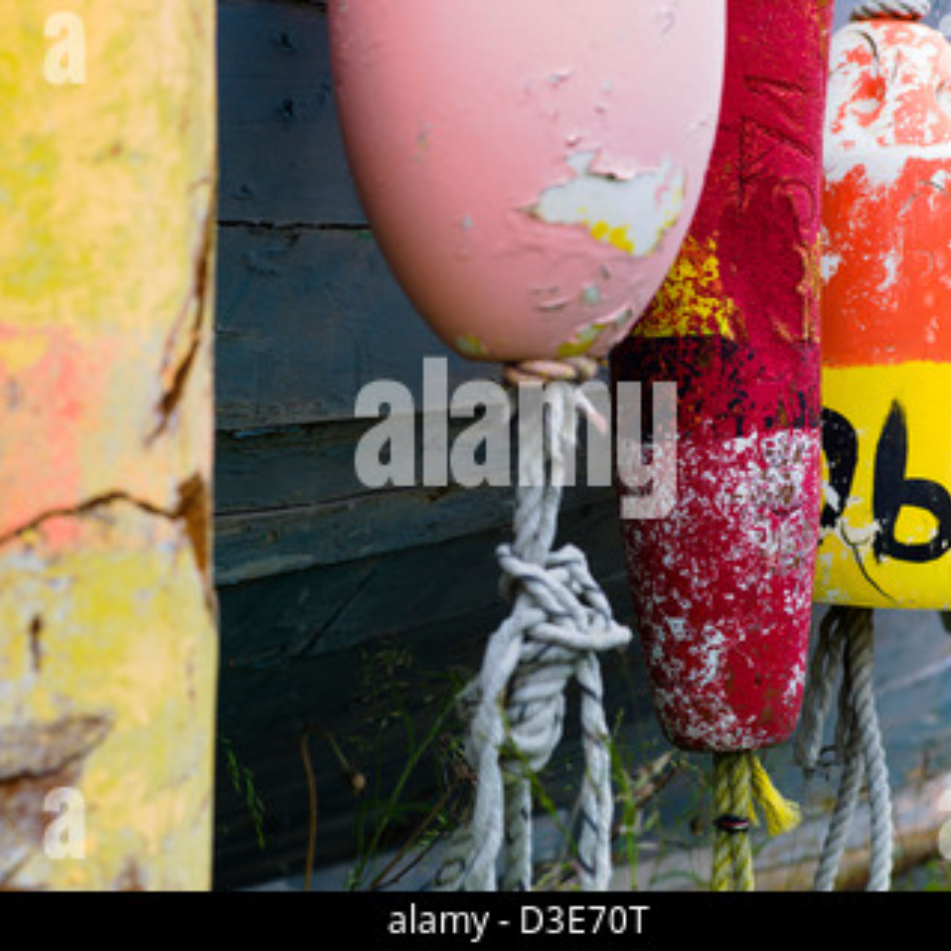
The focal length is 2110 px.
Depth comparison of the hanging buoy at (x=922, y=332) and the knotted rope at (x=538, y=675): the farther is the hanging buoy.
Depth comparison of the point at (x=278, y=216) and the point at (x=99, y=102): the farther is the point at (x=278, y=216).
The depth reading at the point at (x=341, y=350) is 1.3 m.
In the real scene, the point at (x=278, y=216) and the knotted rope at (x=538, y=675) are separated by 0.4 m, point to point.
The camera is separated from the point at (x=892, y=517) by 1.3 m.
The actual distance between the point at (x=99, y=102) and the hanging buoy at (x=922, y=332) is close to 0.6 m.
